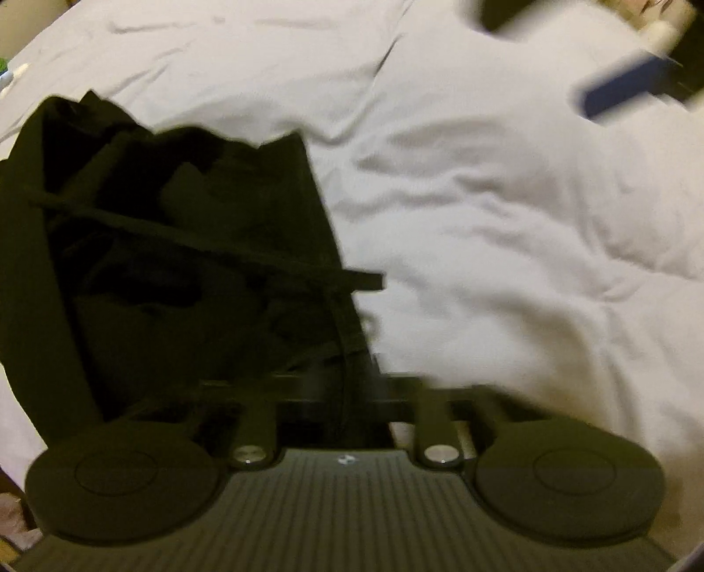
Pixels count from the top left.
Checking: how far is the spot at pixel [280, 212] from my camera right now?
~226 mm

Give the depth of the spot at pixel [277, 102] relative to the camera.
~298 mm

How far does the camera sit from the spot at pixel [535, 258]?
~239 mm

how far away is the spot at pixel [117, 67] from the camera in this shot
~341 mm

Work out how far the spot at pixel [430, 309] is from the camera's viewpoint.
~222 mm

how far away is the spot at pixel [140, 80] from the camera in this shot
~332 mm

